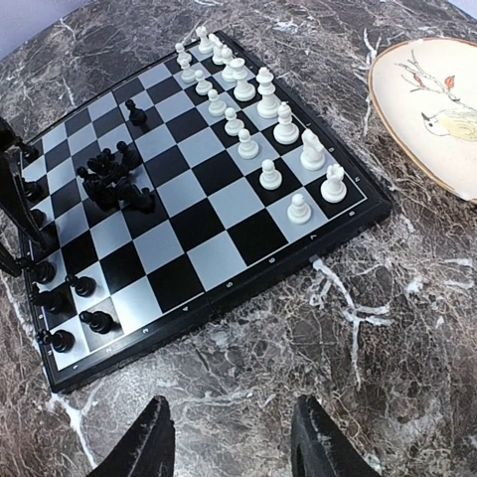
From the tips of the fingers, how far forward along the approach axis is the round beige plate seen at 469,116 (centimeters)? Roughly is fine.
20 centimeters.
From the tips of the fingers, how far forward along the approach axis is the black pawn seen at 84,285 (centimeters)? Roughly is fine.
14 centimeters.
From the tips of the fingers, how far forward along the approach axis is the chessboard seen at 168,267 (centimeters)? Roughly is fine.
14 centimeters.
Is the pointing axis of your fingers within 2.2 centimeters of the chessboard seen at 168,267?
No.
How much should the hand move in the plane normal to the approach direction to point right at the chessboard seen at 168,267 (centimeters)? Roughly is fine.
4 centimeters to the left and 3 centimeters down.
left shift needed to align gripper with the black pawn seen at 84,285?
Yes.
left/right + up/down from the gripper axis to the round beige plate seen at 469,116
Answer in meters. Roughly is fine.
0.21 meters to the right and 0.08 meters up.
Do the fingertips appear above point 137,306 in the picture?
No.
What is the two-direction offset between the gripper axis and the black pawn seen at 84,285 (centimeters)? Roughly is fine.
11 centimeters to the left and 5 centimeters down.
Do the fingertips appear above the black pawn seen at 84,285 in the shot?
No.
